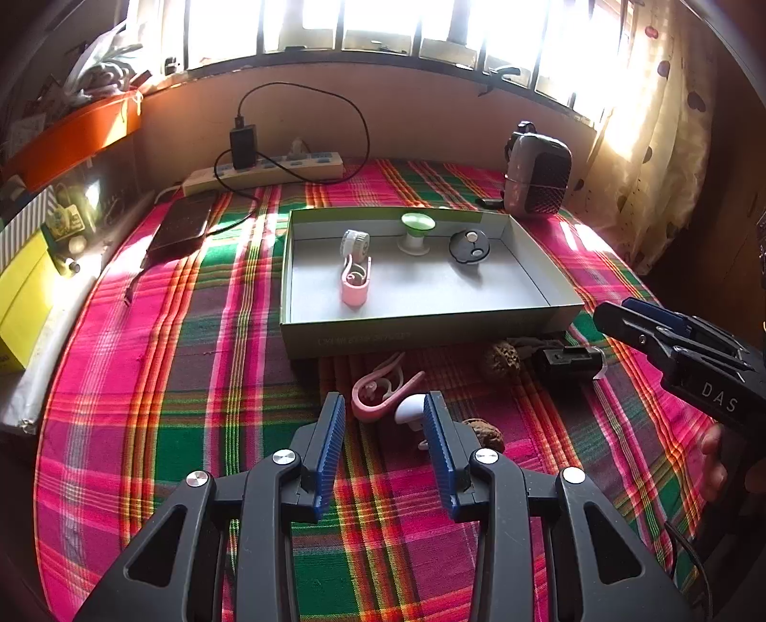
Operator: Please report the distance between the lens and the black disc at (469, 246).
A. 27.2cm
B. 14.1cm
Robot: A
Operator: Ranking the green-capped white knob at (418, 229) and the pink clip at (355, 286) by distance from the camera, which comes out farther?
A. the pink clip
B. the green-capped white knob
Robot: B
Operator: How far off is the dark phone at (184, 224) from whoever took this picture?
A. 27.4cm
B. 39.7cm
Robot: A
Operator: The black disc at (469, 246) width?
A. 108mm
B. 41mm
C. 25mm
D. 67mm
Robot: B
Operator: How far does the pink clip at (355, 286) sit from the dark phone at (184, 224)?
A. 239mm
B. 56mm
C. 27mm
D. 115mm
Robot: A
